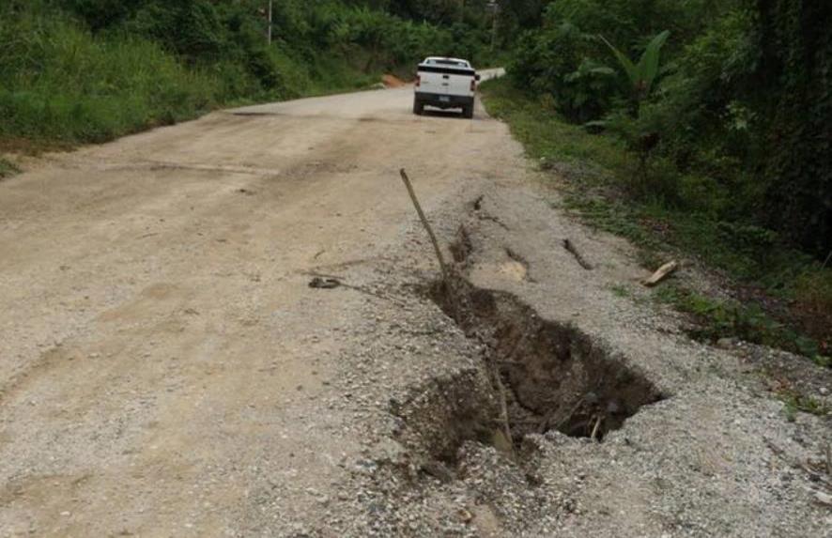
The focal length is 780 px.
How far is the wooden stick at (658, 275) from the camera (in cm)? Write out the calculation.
Edges: (645, 286), (677, 261)
Physical size ≈ 36.4 cm
Size in the image = sqrt((677 - 645)^2 + (286 - 261)^2) = 41 px
Depth = focal length * physical size / size in the image = 780 * 36.4 / 41 = 692.5 cm
